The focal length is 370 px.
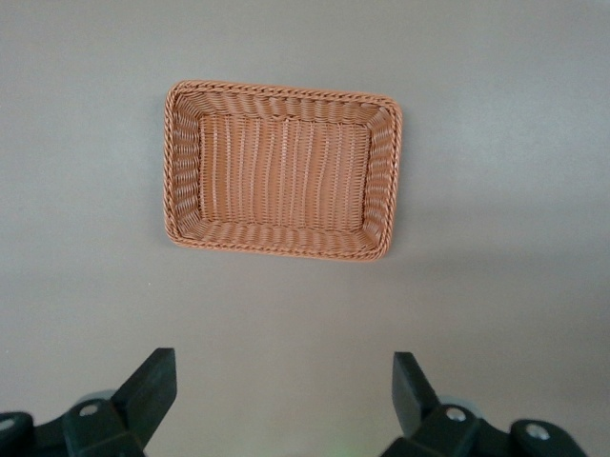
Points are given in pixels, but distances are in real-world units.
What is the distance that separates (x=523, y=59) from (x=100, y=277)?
0.781 meters

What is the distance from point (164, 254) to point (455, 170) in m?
0.505

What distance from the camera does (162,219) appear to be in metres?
0.618

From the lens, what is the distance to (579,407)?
2.178 ft

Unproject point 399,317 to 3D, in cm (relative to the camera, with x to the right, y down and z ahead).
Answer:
(16.0, 14.8, 64.1)

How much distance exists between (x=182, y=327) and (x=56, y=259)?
24.5cm

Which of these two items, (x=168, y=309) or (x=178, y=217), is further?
(x=168, y=309)

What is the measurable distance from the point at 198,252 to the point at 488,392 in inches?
22.53

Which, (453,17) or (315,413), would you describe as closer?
(453,17)

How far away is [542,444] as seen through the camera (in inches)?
3.61

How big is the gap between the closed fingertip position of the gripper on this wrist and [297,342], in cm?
50.4

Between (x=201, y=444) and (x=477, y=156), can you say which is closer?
(x=477, y=156)

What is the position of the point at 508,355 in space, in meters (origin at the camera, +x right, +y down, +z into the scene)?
(0.356, 0.219, 0.650)

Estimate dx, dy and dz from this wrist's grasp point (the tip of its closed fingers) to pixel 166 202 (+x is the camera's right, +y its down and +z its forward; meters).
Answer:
(-0.202, -0.108, 0.388)

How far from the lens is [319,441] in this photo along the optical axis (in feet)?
2.230

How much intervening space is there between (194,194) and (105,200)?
6.11 inches

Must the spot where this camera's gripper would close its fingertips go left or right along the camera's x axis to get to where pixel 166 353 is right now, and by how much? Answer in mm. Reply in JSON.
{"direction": "left", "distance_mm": 45}

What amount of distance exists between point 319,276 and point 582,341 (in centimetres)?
47.9

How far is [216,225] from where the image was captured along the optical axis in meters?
0.605

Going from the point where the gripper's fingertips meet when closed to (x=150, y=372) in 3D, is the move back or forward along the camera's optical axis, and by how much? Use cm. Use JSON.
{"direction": "back", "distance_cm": 3.6}

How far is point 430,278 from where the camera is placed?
63.0 centimetres

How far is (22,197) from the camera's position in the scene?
612mm

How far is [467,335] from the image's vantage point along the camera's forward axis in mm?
645

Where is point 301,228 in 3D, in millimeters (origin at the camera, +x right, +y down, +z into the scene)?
(-11, -6, 614)

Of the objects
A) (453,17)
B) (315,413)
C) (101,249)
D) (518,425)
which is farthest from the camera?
(315,413)

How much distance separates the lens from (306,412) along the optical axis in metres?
0.671

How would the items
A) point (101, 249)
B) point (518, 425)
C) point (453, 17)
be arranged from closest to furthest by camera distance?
point (518, 425) → point (453, 17) → point (101, 249)
